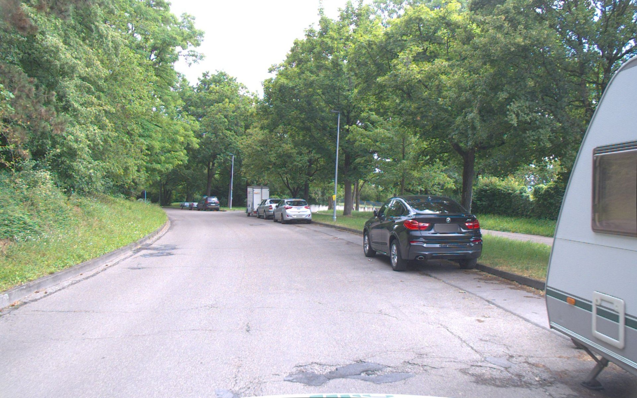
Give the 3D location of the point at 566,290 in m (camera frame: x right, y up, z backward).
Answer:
(2.07, -0.77, -4.56)

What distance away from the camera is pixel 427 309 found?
760 centimetres

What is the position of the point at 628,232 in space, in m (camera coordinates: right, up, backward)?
(2.18, -0.25, -3.83)

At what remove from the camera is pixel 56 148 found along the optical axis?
1660 centimetres

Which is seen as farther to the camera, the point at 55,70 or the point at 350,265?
the point at 55,70

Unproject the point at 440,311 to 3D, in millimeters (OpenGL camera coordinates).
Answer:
(1629, -1552, -7505)

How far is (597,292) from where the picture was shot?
164 inches

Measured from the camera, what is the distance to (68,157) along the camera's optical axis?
16.4 metres

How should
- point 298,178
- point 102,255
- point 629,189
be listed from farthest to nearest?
point 298,178
point 102,255
point 629,189

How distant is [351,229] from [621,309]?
21.6 m

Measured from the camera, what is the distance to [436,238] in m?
11.2

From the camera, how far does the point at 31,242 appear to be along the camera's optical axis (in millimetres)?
11195

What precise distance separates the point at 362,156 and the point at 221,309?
24.5m

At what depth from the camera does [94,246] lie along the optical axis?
42.6 feet

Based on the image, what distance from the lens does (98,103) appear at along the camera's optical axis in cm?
2288

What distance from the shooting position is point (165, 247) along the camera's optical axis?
685 inches

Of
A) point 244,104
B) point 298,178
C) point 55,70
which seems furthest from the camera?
point 244,104

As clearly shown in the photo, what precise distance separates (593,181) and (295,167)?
37.5 metres

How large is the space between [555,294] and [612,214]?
3.35 feet

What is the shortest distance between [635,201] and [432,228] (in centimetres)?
728

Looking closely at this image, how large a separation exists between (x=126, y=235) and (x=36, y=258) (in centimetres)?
686

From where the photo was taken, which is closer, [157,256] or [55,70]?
[157,256]

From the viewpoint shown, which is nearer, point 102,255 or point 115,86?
point 102,255
